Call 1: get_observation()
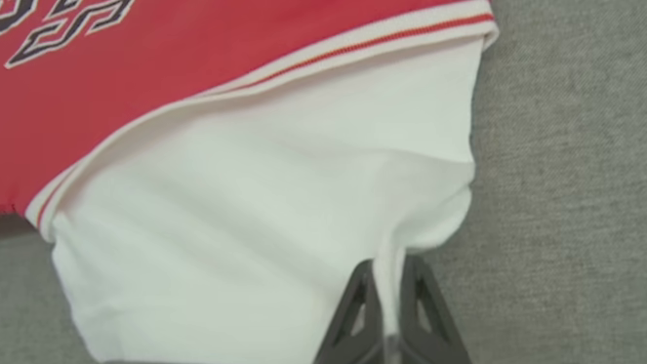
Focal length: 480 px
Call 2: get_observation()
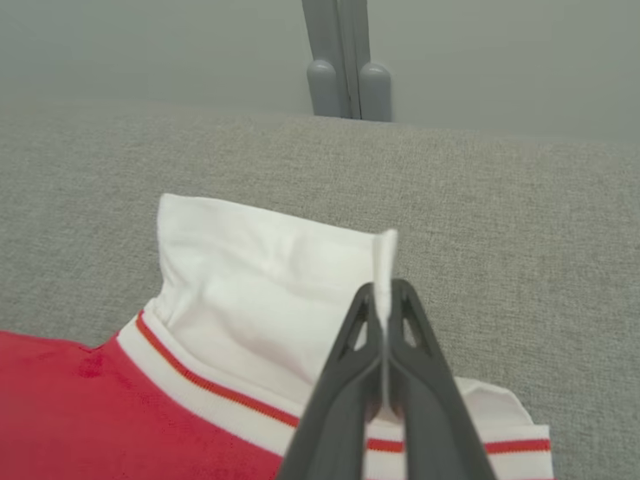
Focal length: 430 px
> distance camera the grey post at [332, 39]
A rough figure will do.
Approximately 519 millimeters
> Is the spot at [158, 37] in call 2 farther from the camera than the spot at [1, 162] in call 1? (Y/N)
Y
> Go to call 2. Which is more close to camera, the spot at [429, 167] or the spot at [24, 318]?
The spot at [24, 318]
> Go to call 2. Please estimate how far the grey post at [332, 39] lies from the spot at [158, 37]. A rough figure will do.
Approximately 240 millimeters
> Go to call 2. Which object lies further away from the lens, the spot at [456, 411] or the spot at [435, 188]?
The spot at [435, 188]
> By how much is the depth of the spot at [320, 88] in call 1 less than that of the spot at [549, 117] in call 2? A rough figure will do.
329 millimeters
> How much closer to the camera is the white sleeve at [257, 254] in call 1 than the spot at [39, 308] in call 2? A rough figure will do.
47 millimeters
